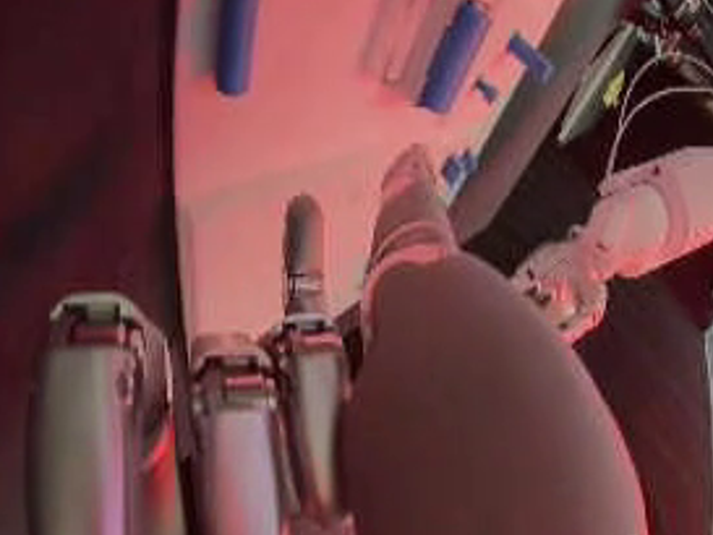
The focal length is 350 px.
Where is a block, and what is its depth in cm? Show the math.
Position in the image: (447, 53)
Edge pixels: (430, 111), (479, 1)
Size in pixels = sqrt((479 - 430)^2 + (111 - 1)^2) = 120 px
Physical size: about 6.4 cm
Distance from the camera = focal length * physical size / size in pixels = 350 * 6.4 / 120 = 18.7 cm
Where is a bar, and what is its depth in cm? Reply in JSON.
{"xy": [238, 6], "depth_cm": 9.8}
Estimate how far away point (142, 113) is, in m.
0.113
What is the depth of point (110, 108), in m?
0.101
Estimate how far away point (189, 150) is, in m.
0.138
